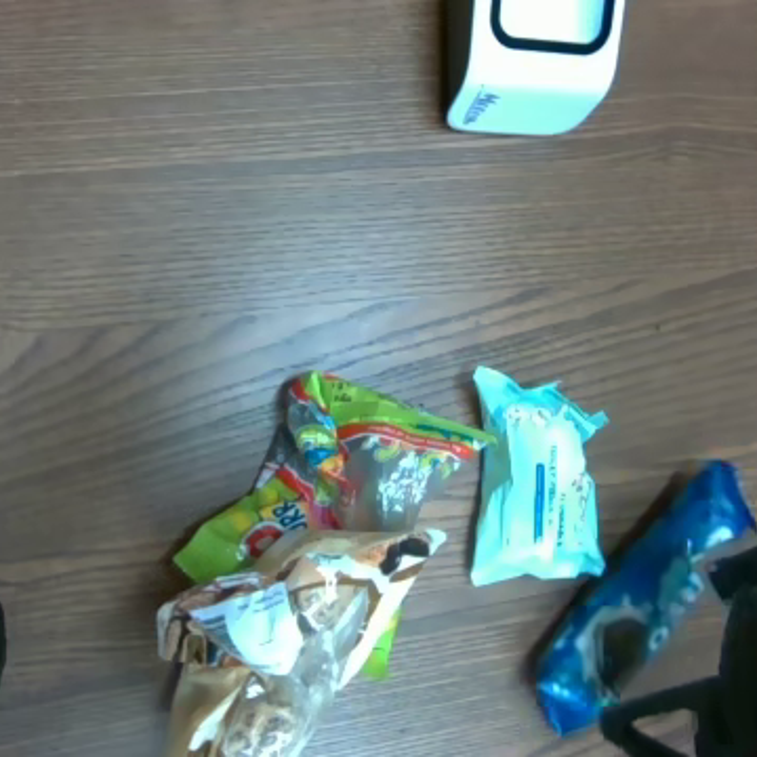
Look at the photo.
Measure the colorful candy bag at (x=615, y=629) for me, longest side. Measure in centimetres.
18.7
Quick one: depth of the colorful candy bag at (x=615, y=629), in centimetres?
40.8
